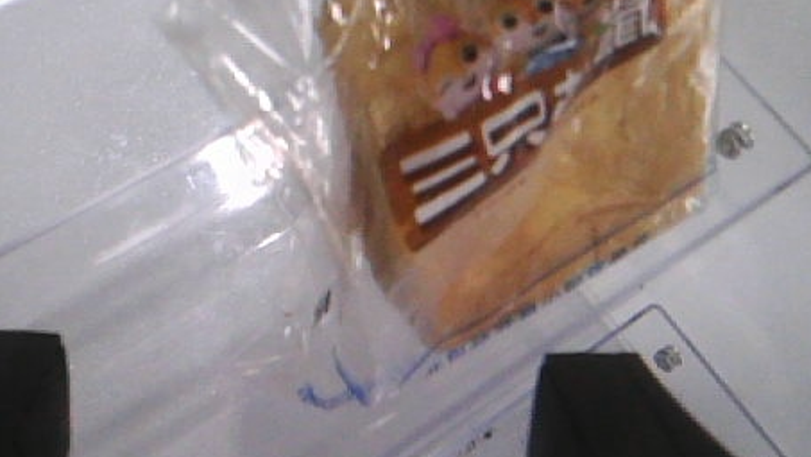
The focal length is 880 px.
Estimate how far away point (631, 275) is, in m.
0.326
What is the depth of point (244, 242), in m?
0.322
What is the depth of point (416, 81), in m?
0.145
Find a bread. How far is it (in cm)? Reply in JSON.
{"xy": [521, 146], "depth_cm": 15.1}
